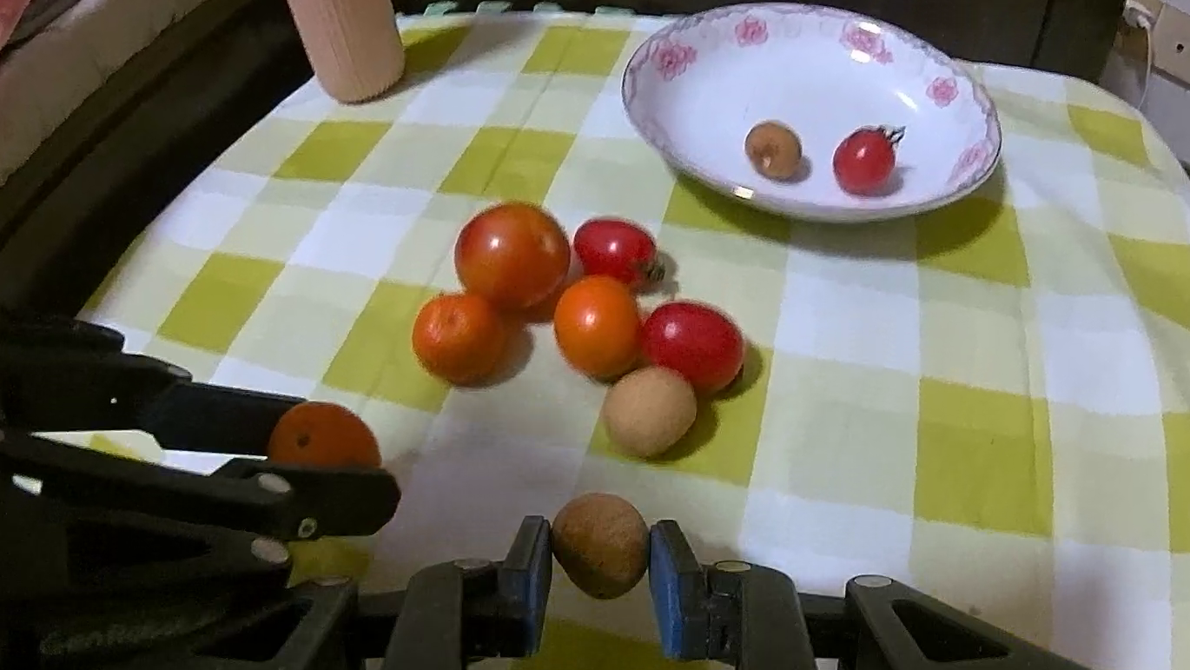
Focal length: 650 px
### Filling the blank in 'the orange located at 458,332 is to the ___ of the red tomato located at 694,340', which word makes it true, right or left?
left

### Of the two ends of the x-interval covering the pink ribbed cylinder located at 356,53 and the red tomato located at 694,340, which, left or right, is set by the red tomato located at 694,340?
right

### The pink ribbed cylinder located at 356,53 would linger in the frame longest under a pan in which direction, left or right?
left

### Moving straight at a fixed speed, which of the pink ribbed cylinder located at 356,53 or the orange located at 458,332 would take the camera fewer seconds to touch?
the orange

